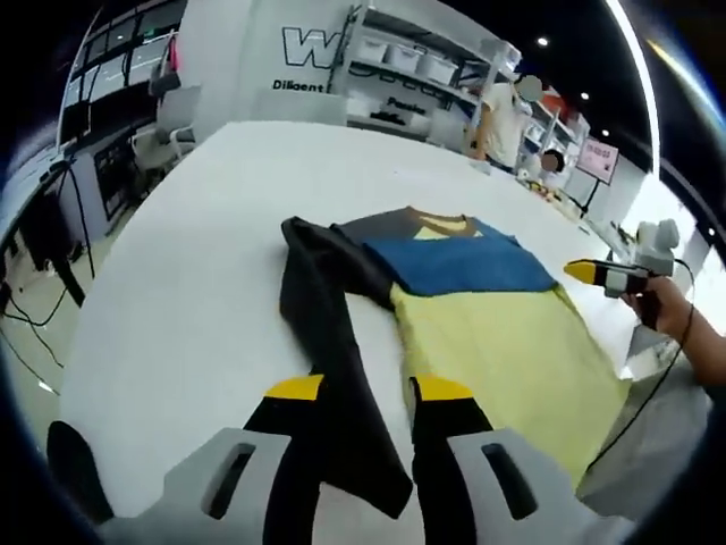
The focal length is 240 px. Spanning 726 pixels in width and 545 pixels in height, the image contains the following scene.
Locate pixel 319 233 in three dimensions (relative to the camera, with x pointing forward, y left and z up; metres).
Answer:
(0.215, 0.045, 0.036)

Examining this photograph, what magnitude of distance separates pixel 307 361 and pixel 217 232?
0.181 m

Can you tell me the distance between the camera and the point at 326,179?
1.276 ft

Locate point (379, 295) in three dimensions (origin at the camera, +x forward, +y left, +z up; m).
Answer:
(0.209, -0.010, -0.020)

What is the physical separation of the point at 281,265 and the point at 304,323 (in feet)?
0.272

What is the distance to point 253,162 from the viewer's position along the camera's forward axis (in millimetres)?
395

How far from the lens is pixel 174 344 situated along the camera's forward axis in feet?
0.421

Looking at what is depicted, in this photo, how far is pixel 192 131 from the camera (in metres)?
1.214

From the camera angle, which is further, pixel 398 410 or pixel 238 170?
pixel 238 170

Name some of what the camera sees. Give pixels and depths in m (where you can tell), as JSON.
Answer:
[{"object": "garment", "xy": [499, 341], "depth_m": 0.207}, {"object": "white table", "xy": [192, 295], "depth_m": 0.164}, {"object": "blue chest band", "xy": [459, 263]}]

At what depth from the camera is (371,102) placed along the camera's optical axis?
6.294ft

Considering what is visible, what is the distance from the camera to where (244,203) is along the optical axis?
28.2 cm

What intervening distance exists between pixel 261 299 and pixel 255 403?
8.7cm

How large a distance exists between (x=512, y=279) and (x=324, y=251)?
0.252m

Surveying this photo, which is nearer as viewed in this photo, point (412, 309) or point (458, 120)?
point (412, 309)

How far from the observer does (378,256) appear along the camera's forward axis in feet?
0.815

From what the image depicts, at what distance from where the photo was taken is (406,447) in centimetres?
12.3

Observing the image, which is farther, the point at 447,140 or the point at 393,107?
the point at 393,107
